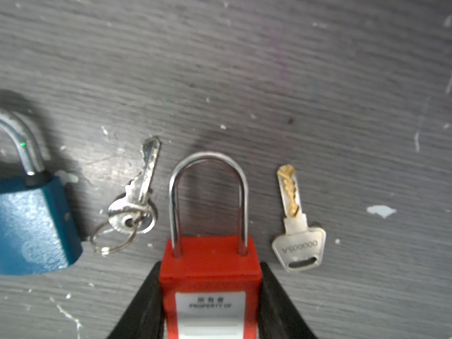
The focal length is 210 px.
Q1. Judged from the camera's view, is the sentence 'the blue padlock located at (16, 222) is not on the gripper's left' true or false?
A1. False

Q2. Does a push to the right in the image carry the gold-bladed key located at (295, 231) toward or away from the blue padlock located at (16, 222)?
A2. Away from

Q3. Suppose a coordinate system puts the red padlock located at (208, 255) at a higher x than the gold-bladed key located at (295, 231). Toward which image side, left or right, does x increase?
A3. Left

